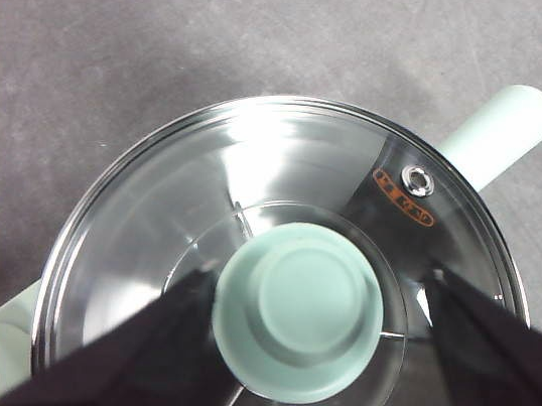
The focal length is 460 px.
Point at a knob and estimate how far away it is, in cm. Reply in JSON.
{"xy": [297, 310], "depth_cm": 10.9}
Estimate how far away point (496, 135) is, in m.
0.212
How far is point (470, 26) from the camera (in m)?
0.386
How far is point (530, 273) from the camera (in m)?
0.316
